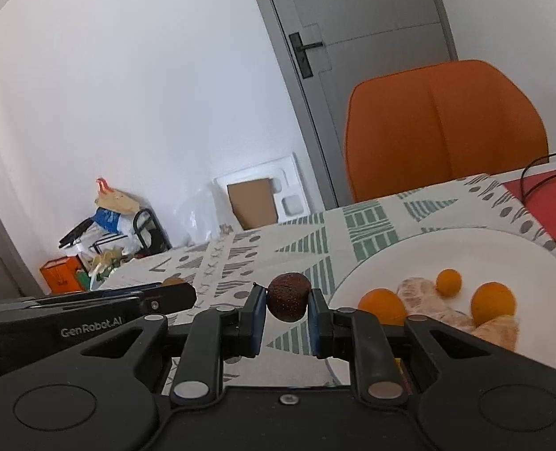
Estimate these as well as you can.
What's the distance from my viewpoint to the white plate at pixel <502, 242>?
9.9in

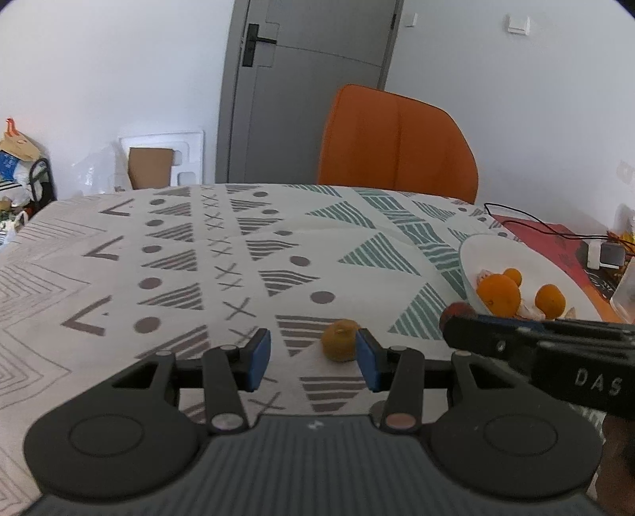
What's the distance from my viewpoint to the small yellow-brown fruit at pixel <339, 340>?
6.8in

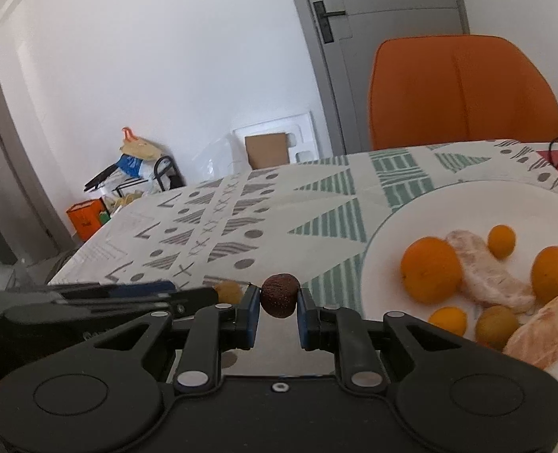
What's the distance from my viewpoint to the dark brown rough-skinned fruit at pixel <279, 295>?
5.1in

